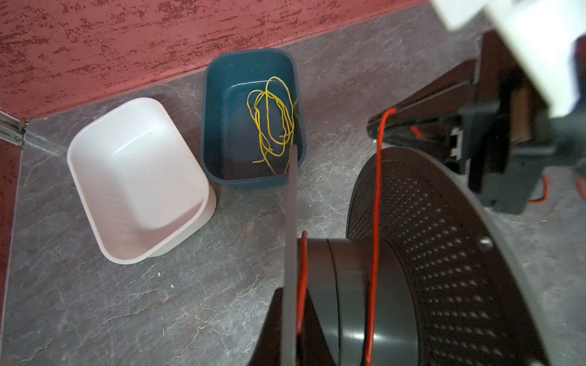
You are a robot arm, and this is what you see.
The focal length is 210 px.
* **estimated depth of pixel (130, 342):** 300 mm
* **estimated depth of pixel (331, 166):** 376 mm
* **depth at pixel (311, 156):** 385 mm
